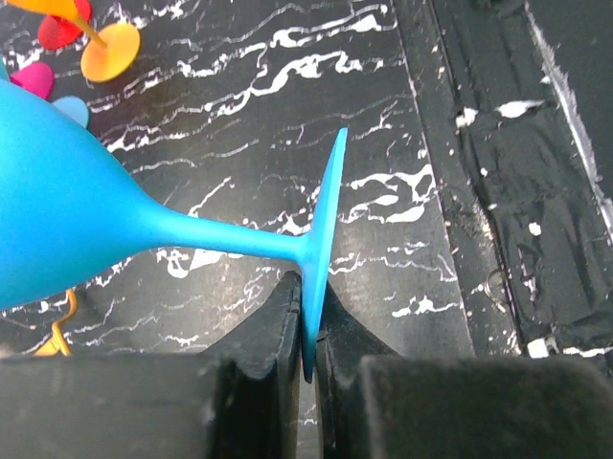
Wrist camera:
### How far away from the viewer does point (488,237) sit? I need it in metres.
0.273 metres

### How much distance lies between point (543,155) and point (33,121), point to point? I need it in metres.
0.284 metres

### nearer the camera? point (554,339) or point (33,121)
point (33,121)

